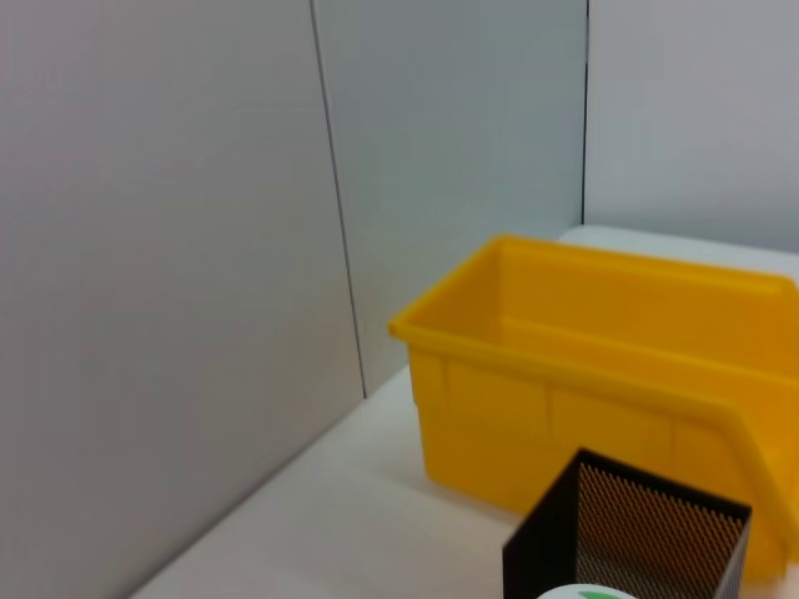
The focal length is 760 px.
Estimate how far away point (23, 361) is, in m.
0.353
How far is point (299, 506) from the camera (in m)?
0.478
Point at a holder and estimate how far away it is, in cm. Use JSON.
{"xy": [637, 537], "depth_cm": 33.2}
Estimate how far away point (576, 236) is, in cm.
82.4
